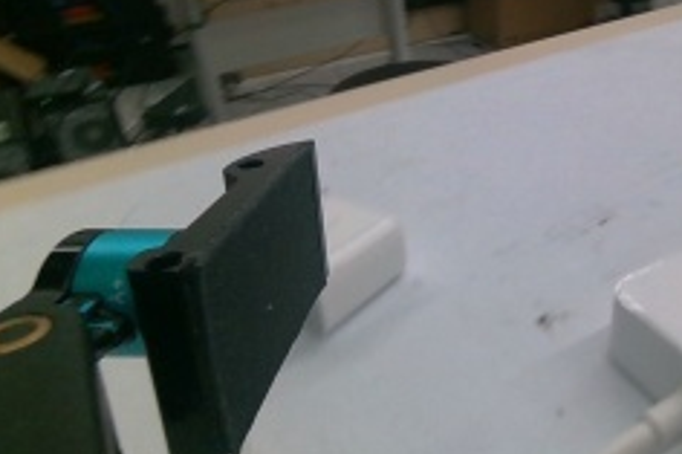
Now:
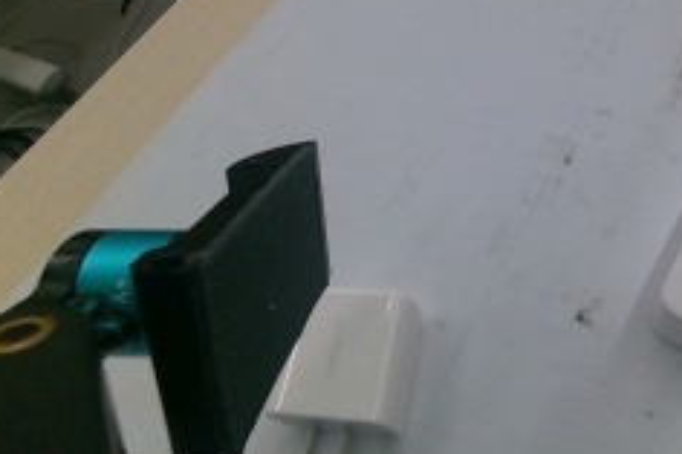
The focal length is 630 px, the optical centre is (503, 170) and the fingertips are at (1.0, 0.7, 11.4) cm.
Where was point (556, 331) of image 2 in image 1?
[514, 320]
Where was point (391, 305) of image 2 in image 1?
[379, 228]
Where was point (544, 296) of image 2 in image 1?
[520, 295]
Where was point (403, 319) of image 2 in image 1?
[381, 244]
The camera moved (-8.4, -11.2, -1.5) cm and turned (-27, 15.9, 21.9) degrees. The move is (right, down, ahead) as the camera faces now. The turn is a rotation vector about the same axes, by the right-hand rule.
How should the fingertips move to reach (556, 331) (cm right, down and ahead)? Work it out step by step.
Same point in image 1: (514, 320)
Lens distortion: small
Corrected for the turn = (514, 320) rotated by (27, -15.9, -21.9) degrees = (336, 42)
Shift in y = 42 - 331 = -289 px
Pixels from centre = 42 - 170 = -128 px
Depth = (focal length * move down - pixels from centre * move ahead) / shift = (630 * (-11.2) - (-128) * (-1.5)) / (-289) = (-7056 - 192) / (-289) = -7248 / (-289) = 25.1 cm
Right of the camera = (x - centre x) * depth / focal length = (556 - 503) * 25.1 / 630 = 2.1 cm
Down from the camera = (y - centre y) * depth / focal length = (331 - 170) * 25.1 / 630 = 6.4 cm
Offset = (right, down, depth) - fingertips = (2.1, 6.4, 25.1) - (1.0, 0.7, 11.4) = (1.1, 5.7, 13.7) cm
Would closing now pinch that exact spot? no
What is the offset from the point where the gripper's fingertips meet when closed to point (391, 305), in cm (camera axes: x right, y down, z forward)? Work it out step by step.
Same point in image 1: (379, 228)
Lens distortion: small
Corrected for the turn = (379, 228) rotated by (27, -15.9, -21.9) degrees = (145, 4)
Shift in y = 4 - 305 = -301 px
Pixels from centre = 4 - 170 = -166 px
Depth = (focal length * move down - pixels from centre * move ahead) / shift = (630 * (-11.2) - (-166) * (-1.5)) / (-301) = (-7056 - 249) / (-301) = -7305 / (-301) = 24.3 cm
Right of the camera = (x - centre x) * depth / focal length = (391 - 503) * 24.3 / 630 = -4.3 cm
Down from the camera = (y - centre y) * depth / focal length = (305 - 170) * 24.3 / 630 = 5.2 cm
Offset = (right, down, depth) - fingertips = (-4.3, 5.2, 24.3) - (1.0, 0.7, 11.4) = (-5.3, 4.5, 12.9) cm
Would closing now pinch that exact spot? no
